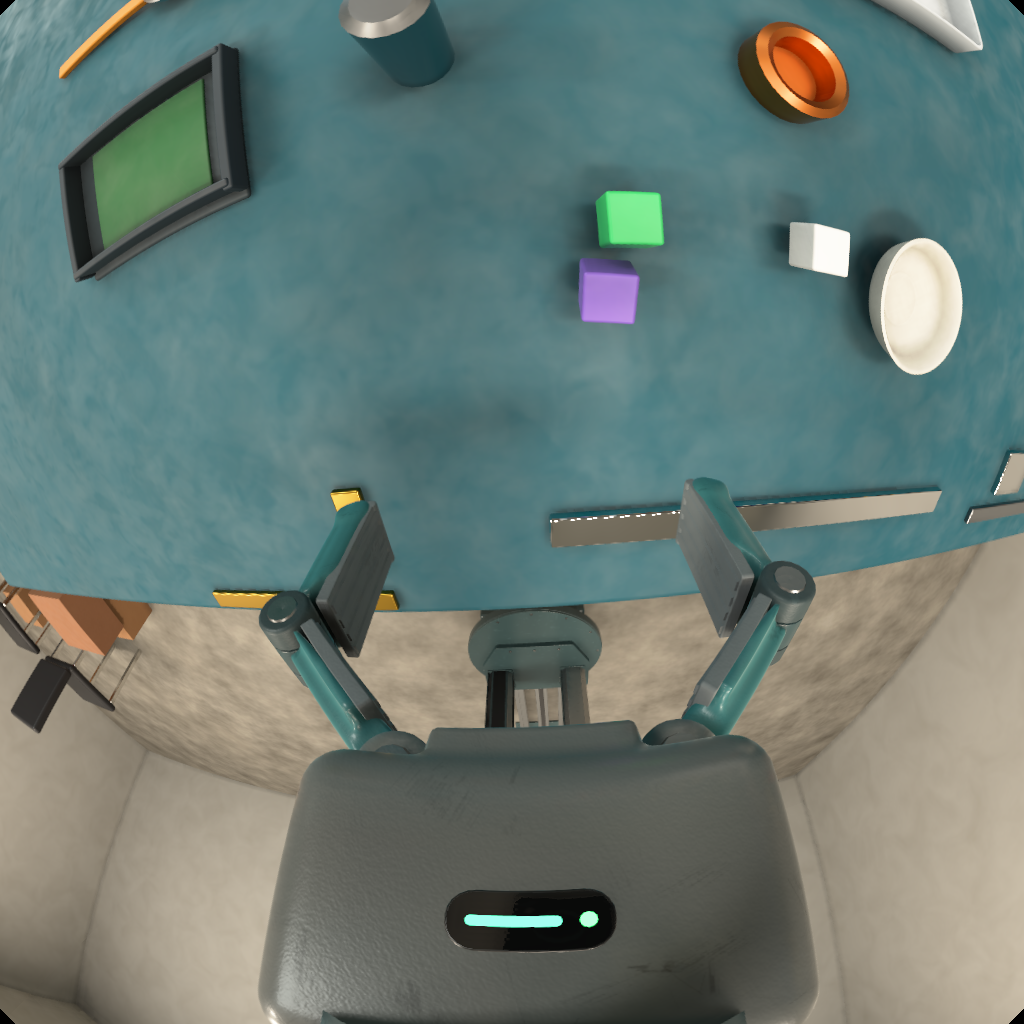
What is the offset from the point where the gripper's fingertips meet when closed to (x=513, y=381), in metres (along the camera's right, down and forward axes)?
(-0.005, -0.084, 0.125)

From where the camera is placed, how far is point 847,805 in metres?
2.271

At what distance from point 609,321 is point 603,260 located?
3.5cm

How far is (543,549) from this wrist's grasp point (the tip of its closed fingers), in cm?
20.7

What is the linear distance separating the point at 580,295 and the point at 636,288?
0.031 meters

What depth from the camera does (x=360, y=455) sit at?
0.293 m

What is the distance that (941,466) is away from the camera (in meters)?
0.279

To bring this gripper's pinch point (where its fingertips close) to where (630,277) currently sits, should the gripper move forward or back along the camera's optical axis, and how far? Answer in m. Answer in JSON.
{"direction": "forward", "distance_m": 0.045}

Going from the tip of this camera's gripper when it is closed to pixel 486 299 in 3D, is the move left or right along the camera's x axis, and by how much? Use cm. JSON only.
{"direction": "left", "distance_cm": 2.1}

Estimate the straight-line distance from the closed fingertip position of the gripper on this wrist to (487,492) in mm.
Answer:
176

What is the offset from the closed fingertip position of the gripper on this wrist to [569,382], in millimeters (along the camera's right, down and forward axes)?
(30, -84, 124)

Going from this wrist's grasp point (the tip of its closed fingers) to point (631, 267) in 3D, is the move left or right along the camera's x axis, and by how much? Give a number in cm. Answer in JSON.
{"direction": "right", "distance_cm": 5.4}

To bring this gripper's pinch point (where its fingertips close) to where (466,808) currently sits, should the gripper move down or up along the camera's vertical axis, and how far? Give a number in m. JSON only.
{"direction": "down", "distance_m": 0.035}

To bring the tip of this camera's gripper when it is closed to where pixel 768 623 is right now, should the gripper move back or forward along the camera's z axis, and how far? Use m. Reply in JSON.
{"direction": "back", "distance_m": 0.058}

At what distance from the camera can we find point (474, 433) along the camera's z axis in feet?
0.927

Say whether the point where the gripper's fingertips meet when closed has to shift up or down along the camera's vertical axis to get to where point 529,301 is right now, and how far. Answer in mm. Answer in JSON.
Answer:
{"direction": "up", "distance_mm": 125}

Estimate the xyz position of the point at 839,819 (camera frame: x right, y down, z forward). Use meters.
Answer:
(2.902, 2.724, 2.314)

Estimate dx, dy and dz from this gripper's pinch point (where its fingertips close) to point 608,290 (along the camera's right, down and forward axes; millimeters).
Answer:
(41, -111, 52)

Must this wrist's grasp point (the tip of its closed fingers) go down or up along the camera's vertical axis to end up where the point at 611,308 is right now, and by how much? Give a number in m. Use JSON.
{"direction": "up", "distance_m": 0.104}

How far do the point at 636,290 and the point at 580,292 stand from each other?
31 mm
